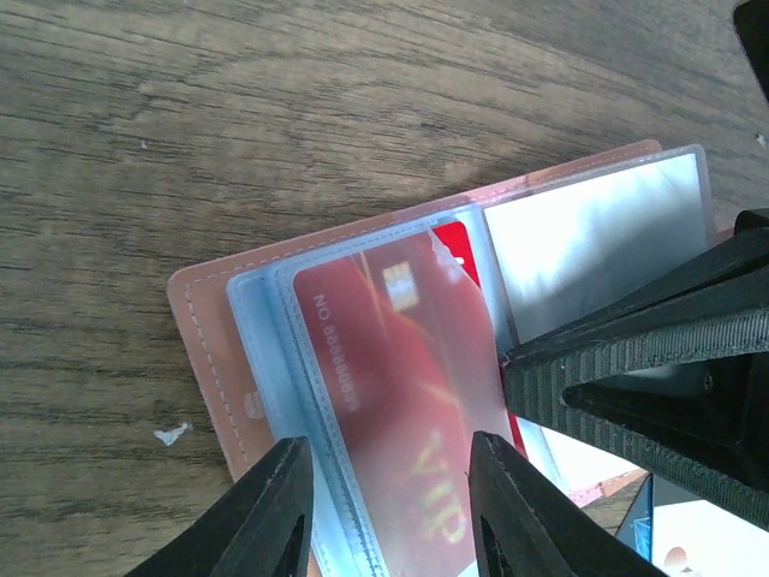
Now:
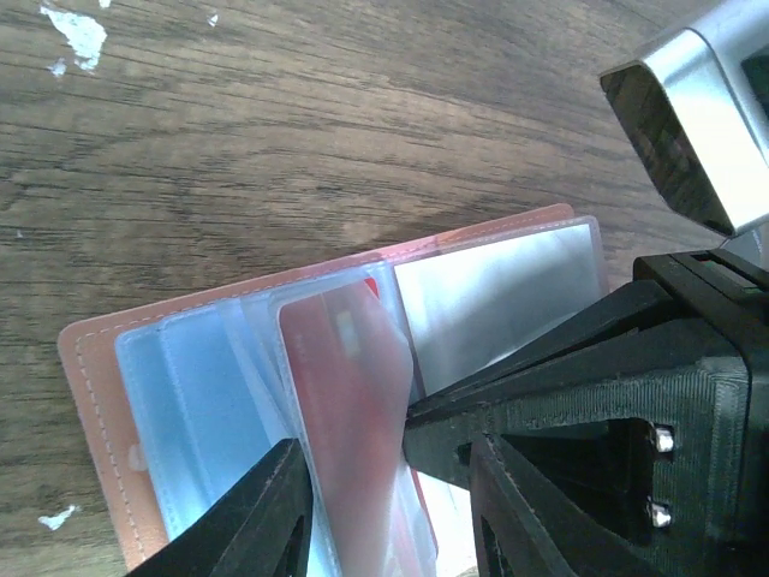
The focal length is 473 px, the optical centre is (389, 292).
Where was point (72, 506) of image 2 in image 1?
[185, 424]
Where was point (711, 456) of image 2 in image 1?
out of view
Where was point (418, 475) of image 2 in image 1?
[517, 420]
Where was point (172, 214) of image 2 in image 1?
[285, 138]
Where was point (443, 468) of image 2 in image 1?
[546, 412]
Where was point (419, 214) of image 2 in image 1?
[517, 160]
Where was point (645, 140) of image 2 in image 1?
moved
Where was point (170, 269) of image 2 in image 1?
[281, 193]
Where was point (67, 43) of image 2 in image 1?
out of view
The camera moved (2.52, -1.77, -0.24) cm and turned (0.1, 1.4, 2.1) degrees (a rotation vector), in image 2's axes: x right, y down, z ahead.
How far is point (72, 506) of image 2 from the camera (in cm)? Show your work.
Same point in image 1: (185, 424)
Lens distortion: small
With the camera's turn undone = (185, 424) rotated by (-0.1, -1.4, -2.1) degrees = (176, 434)
Parallax in x = 176 - 72 = 104 px
Pixels from centre = 176 - 389 = -213 px
Depth = (focal length * move right - pixels from centre * move ahead) / parallax = (473 * 2.52 - (-213) * (-0.24)) / 104 = (1191.96 - 51.12) / 104 = 1140.84 / 104 = 11.0 cm
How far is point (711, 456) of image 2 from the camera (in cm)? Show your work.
Same point in image 1: out of view, so can't triangulate
Depth ~ 9.2 cm
